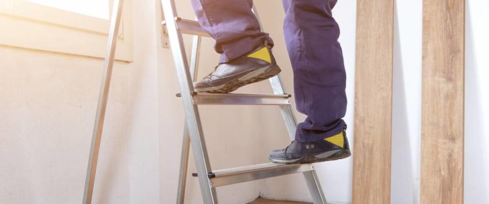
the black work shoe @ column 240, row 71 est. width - 0.09 meters
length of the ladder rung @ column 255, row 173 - 0.40 meters
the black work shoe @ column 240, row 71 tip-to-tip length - 0.27 meters
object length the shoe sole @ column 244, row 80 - 0.28 meters
